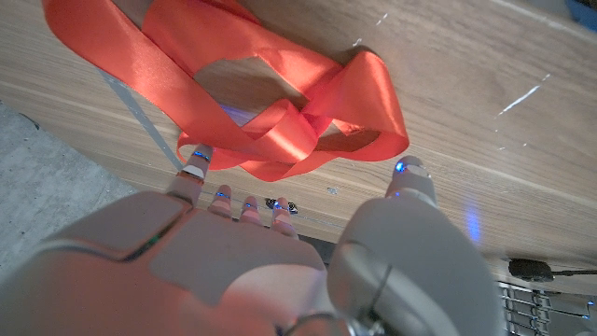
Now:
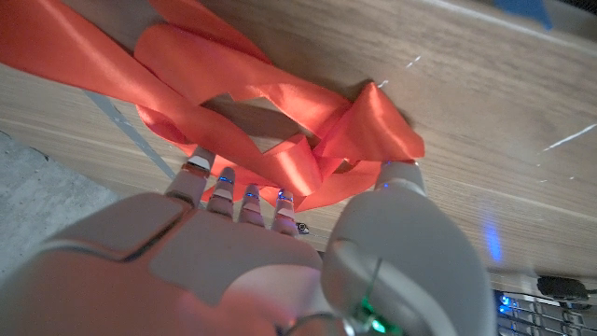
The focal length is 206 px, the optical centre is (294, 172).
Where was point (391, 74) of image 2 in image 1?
[364, 32]
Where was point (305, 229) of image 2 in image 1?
[294, 208]
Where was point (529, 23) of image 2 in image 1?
out of view
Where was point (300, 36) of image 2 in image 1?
out of view
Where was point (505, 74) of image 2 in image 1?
[459, 33]
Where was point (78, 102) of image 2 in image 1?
[73, 59]
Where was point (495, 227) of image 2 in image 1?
[467, 202]
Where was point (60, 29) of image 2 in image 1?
out of view
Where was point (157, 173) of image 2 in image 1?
[149, 144]
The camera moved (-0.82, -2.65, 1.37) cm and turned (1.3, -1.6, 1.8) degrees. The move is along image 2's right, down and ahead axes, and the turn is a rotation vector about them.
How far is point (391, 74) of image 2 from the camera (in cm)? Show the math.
Same point in image 1: (364, 32)
Lens distortion: small, but non-square pixels can throw off triangulation
Depth ~ 10.4 cm
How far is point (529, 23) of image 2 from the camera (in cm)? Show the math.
Same point in image 1: out of view, so can't triangulate
Depth ~ 7.7 cm
